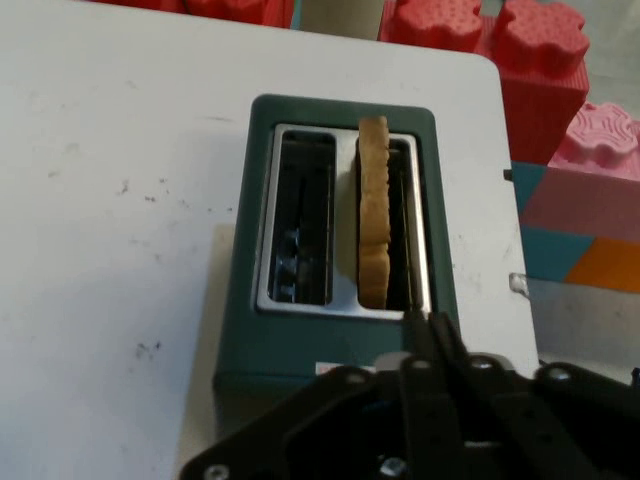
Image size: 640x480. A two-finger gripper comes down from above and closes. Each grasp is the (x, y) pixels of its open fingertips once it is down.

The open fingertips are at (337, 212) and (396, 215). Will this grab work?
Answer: Yes

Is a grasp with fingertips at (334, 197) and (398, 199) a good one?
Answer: Yes

